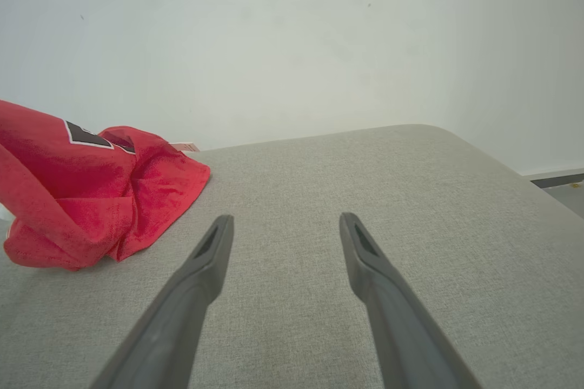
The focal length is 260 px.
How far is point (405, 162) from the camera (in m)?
0.374
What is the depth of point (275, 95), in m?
0.605
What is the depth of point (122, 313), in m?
0.218
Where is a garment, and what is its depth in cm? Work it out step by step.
Location: (80, 184)
Edge pixels: (52, 267), (82, 128)
Apparent size = sqrt((82 - 52)**2 + (267 - 128)**2) = 142 px
Physical size ~ 14.1 cm
Depth = focal length * physical size / apparent size = 260 * 14.1 / 142 = 25.8 cm
